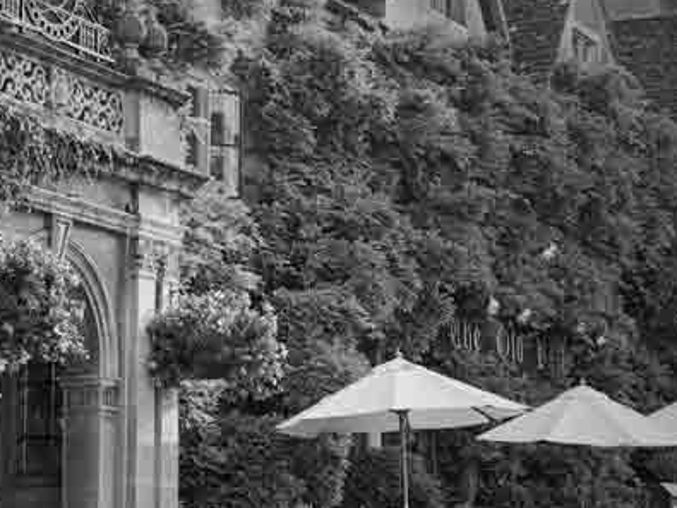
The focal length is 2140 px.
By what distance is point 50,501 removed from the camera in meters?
20.1

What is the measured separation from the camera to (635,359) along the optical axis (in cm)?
3796

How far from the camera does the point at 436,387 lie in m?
22.4

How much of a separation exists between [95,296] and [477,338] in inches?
637

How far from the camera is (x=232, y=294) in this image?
2017 centimetres

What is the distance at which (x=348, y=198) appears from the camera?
2948 centimetres

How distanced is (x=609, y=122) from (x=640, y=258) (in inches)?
120

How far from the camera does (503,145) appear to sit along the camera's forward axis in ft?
110

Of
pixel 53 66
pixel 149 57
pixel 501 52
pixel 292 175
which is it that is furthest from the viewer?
pixel 501 52

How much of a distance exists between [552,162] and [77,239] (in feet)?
57.5

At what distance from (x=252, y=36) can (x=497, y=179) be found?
643 cm

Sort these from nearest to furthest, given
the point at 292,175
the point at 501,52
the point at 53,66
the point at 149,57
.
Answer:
the point at 53,66, the point at 149,57, the point at 292,175, the point at 501,52

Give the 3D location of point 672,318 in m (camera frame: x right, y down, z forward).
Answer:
(6.25, 1.20, 39.74)

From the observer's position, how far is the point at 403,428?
77.8 ft

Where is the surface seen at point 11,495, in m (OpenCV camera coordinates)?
(-3.05, 2.25, 20.06)

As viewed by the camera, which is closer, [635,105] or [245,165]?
[245,165]

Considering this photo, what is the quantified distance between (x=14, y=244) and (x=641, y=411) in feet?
72.9

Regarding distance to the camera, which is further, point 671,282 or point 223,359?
point 671,282

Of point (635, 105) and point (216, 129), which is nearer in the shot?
point (216, 129)

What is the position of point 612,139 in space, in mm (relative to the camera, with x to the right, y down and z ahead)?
(4846, -2016, 37632)

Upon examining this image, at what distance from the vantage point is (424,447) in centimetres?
3154

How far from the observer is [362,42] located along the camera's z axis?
103ft

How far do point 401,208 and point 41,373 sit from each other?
11.7m
